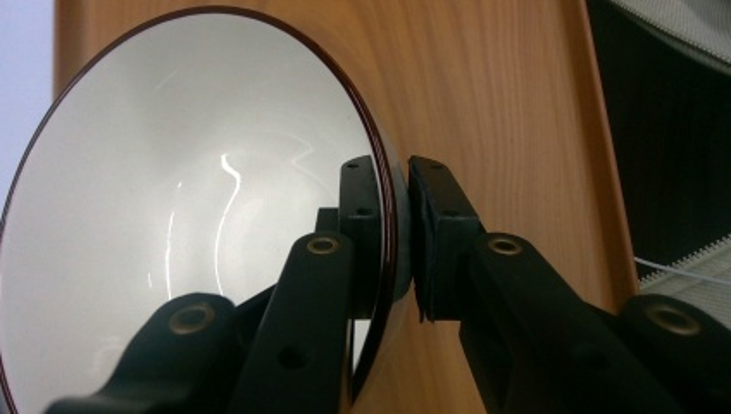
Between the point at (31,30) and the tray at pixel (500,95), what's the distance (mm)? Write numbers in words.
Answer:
two hundred sixty-nine millimetres
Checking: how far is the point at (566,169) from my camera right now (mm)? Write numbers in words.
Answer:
one hundred sixty-nine millimetres
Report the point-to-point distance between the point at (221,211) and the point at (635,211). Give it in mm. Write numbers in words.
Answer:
one hundred ninety-seven millimetres
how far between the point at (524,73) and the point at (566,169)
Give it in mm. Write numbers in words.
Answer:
forty-nine millimetres
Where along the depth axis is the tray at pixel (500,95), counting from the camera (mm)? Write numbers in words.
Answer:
one hundred seventy-six millimetres
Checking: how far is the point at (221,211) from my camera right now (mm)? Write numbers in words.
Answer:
one hundred seventy-five millimetres
